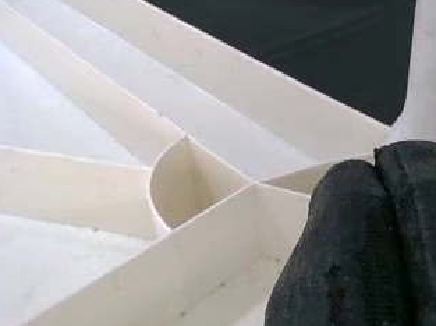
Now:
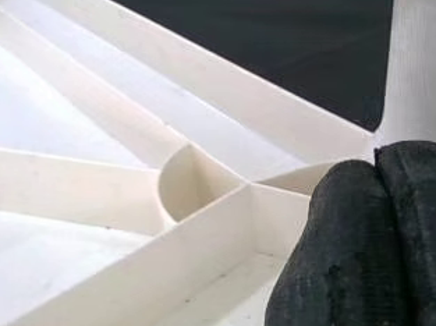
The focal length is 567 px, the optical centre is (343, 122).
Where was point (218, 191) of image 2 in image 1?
[218, 191]
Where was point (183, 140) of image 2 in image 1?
[179, 132]
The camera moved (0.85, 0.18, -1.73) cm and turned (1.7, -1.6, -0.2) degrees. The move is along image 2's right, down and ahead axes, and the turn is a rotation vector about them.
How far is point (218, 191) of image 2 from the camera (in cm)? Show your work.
Match in image 1: (218, 191)
Lens distortion: small
With the camera's turn undone = (218, 191) rotated by (-1.7, 1.6, 0.2) degrees = (234, 207)
Shift in x = 234 − 218 = 16 px
Pixels from centre = 234 − 343 = -109 px
Depth = (focal length × move right − pixels from centre × move ahead) / shift = (567 × 0.85 − (-109) × (-1.73)) / 16 = (481.95 − 188.57) / 16 = 293.38 / 16 = 18.3 cm
